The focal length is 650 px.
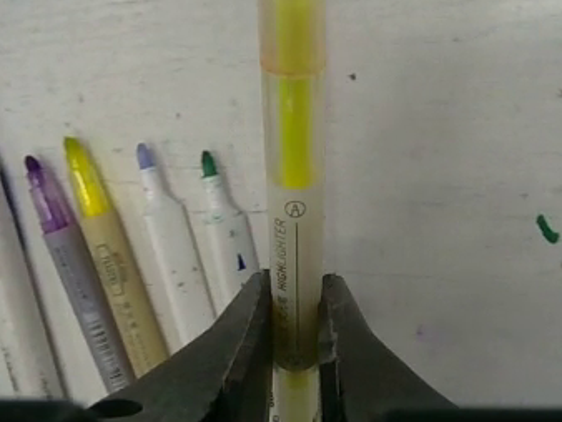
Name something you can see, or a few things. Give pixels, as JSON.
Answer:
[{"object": "yellow highlighter pen", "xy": [290, 128]}]

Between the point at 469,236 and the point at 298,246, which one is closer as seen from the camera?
the point at 298,246

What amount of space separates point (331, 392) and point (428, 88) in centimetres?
10.3

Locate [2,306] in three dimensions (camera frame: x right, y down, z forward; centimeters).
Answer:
(-9.4, 3.2, 22.6)

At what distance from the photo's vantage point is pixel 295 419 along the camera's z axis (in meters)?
0.138

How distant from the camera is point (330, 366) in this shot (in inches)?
3.69

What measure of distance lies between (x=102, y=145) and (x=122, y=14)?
0.041m

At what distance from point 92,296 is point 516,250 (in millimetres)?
134

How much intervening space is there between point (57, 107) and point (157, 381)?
14.8 cm

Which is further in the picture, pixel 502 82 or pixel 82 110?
pixel 82 110

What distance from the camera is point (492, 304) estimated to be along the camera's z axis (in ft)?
0.572

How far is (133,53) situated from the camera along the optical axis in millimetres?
197

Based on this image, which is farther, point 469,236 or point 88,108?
point 88,108

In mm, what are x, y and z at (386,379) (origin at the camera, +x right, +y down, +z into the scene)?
(14, 23, 87)

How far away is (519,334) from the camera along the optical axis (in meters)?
0.174

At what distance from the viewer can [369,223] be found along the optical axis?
0.182 metres

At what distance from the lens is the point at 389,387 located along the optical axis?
0.084 meters

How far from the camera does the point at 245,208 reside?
197 mm
